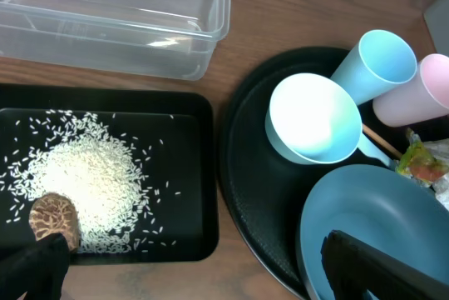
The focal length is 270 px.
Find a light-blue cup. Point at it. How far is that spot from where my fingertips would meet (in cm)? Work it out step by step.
Where the fingertips would meet: at (193, 246), depth: about 9.5 cm
Light-blue cup: at (387, 53), depth: about 34.5 cm
Forward = object depth - fingertip depth = 34.5 - 9.5 = 25.0 cm
Right of the fingertips: about 24.8 cm
Down from the fingertips: about -15.8 cm
Distance = sqrt(forward^2 + right^2 + down^2) = sqrt(25.0^2 + 24.8^2 + (-15.8)^2) = 38.6 cm
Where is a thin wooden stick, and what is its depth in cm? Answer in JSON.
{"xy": [369, 132], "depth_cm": 37.7}
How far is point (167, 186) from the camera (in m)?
0.319
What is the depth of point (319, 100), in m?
0.364
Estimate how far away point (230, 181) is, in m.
0.329
